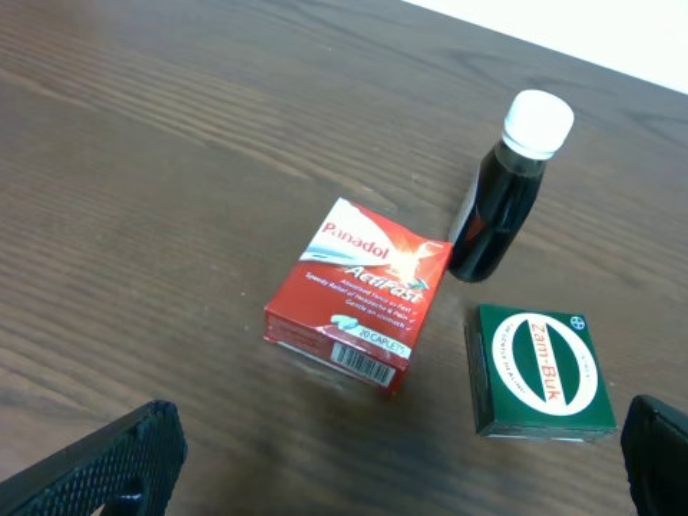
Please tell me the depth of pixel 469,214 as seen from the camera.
About 10.0 in.
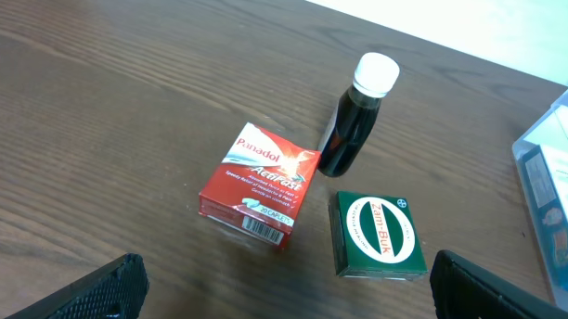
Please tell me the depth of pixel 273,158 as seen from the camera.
About 9.8 in.
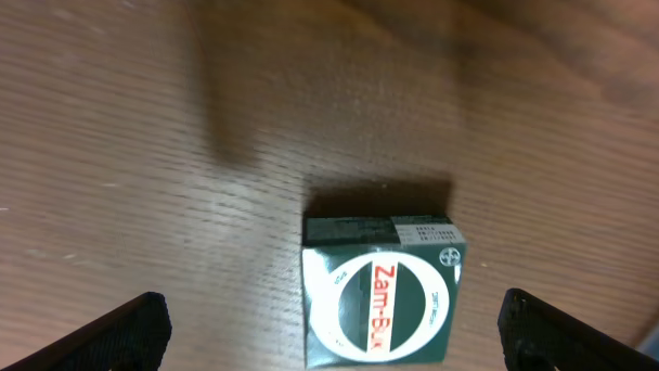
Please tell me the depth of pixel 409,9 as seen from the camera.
About 4.9 in.
